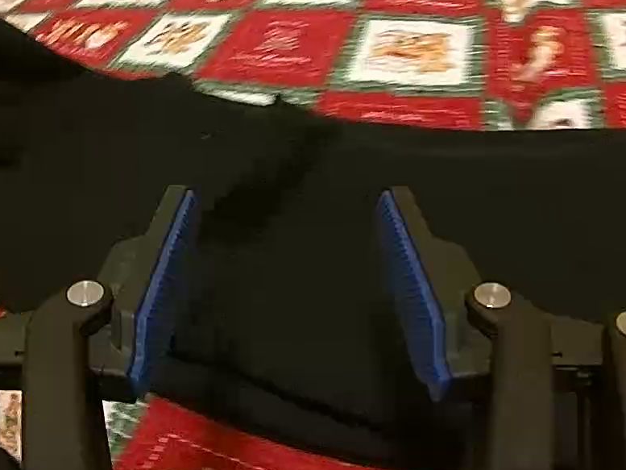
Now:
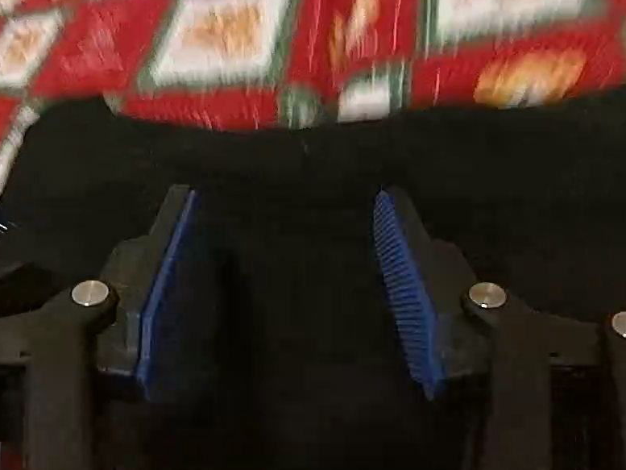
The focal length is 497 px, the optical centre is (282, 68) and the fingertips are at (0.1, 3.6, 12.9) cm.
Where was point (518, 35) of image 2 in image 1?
out of view
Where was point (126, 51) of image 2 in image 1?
[312, 56]
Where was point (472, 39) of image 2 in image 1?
out of view
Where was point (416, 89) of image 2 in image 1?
[609, 108]
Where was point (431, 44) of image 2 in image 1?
[611, 78]
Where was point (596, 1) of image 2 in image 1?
out of view
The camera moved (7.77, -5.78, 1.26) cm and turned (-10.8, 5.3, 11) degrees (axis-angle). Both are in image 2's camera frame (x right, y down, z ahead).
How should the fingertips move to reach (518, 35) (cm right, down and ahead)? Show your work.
Same point in image 1: out of view, so can't triangulate
Depth ≈ 19.4 cm
Right of the camera ≈ 10.0 cm
Down from the camera ≈ -1.4 cm
Offset = (right, down, depth) - fingertips = (10.0, -1.4, 19.4) - (0.1, 3.6, 12.9) = (9.9, -5.0, 6.5) cm
Between the fingers? no
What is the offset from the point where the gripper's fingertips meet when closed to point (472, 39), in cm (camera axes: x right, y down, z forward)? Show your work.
Same point in image 1: out of view, so can't triangulate
Depth ≈ 20.3 cm
Right of the camera ≈ 8.2 cm
Down from the camera ≈ -1.3 cm
Offset = (right, down, depth) - fingertips = (8.2, -1.3, 20.3) - (0.1, 3.6, 12.9) = (8.1, -4.9, 7.4) cm
Between the fingers? no
